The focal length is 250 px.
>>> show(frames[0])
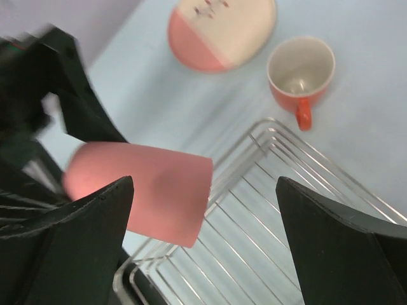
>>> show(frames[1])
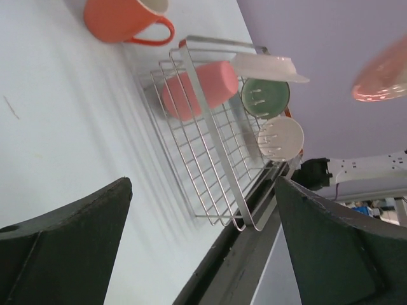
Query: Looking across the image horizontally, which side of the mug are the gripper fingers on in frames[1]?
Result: right
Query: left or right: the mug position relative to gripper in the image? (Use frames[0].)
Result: right
